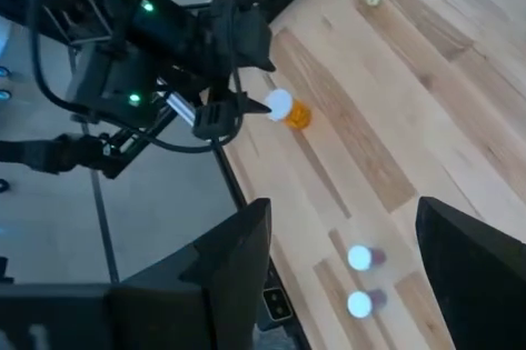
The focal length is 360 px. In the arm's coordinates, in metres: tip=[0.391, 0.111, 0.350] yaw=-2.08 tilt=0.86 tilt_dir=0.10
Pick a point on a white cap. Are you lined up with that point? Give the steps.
White cap: pixel (279, 100)
Going straight down, the gripper lands at: (502, 254)
Error right in the picture ≈ -0.244 m
Error up in the picture ≈ 0.212 m
Picture right, in the arm's axes = (cos(yaw), sin(yaw)) = (cos(-2.08), sin(-2.08)) = (-0.487, -0.873)
Picture up, in the arm's axes = (-sin(yaw), cos(yaw)) = (0.873, -0.487)
Move = error right × picture right + error up × picture up = -0.244 × (-0.487, -0.873) + 0.212 × (0.873, -0.487) = (0.304, 0.110) m
Target = tip + move = (0.391, 0.111) + (0.304, 0.110) = (0.695, 0.221) m
Distance to move = √(0.304² + 0.110²) = 0.323 m
Lined up (within 0.02 m)? 0.323 ≥ 0.02, so no
